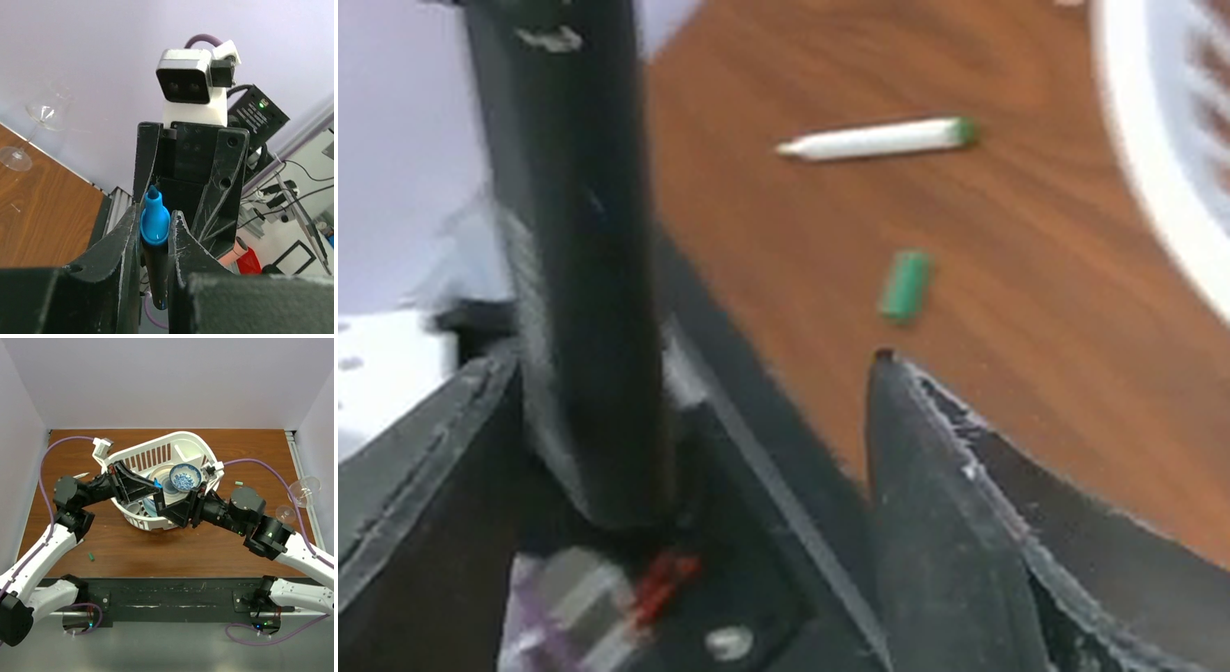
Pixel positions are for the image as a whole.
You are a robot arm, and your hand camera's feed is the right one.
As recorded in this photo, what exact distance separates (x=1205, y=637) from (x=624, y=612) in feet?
1.774

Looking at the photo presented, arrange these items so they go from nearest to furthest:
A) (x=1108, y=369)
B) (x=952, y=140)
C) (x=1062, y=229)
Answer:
(x=1108, y=369), (x=1062, y=229), (x=952, y=140)

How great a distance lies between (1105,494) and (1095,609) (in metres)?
0.418

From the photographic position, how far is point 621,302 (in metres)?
0.135

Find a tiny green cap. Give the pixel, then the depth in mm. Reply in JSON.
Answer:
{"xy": [900, 286], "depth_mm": 565}

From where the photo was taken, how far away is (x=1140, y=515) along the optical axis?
47.3 centimetres

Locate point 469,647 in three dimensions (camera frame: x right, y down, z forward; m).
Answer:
(-0.029, 0.028, 0.117)

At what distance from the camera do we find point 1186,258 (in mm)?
314

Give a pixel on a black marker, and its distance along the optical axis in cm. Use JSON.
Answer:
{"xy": [562, 193], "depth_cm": 12.5}

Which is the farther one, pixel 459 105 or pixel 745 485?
pixel 459 105

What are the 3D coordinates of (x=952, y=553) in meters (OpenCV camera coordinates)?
(0.013, 0.017, 0.102)

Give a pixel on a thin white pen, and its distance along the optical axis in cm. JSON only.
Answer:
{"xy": [881, 134], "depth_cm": 60.5}

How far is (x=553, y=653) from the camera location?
59.9 cm

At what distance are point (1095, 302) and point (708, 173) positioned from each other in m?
0.246

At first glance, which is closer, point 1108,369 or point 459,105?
point 1108,369

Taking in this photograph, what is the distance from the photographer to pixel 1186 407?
1.562ft

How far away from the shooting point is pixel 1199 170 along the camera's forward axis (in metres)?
0.335

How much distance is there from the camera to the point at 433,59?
0.732 metres

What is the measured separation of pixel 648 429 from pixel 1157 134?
223mm

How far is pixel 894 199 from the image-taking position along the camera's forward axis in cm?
59.7
